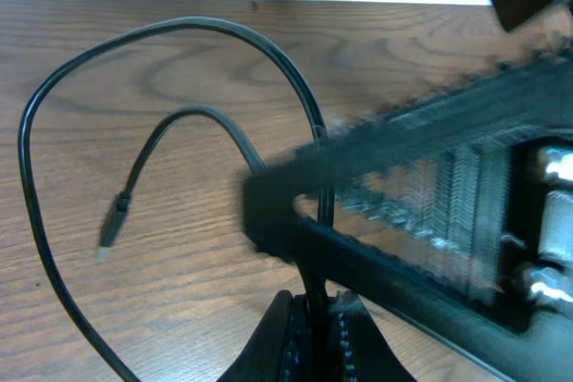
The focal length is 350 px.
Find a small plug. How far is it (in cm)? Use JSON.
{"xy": [113, 222], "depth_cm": 33.1}
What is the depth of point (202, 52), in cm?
40.8
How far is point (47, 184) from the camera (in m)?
0.315
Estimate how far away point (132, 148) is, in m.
0.352
